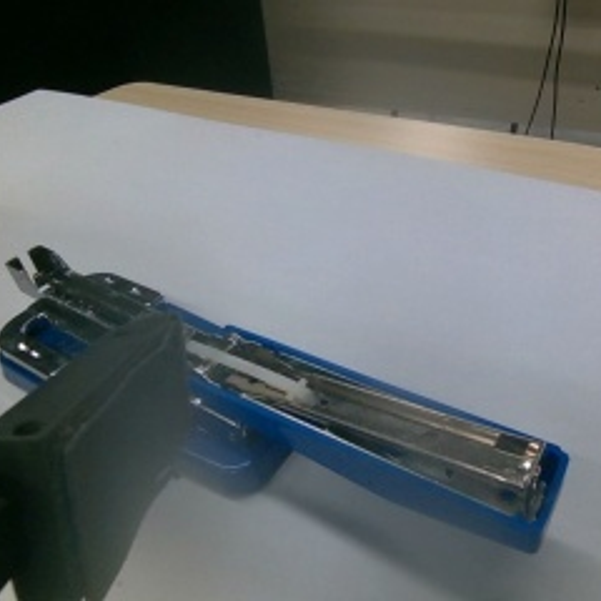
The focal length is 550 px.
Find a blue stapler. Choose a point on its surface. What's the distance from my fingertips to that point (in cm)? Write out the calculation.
Where the fingertips would meet: at (420, 331), depth ~ 11.2 cm
Blue stapler: at (279, 404), depth ~ 15.3 cm
Forward = object depth - fingertip depth = 15.3 - 11.2 = 4.1 cm
Right of the fingertips ~ -3.6 cm
Down from the fingertips ~ 2.3 cm
Straight-line distance = sqrt(forward**2 + right**2 + down**2) = sqrt(4.1**2 + (-3.6)**2 + 2.3**2) = 5.9 cm
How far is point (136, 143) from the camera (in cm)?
39.1
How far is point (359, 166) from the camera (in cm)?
33.4
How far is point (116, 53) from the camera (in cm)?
91.3
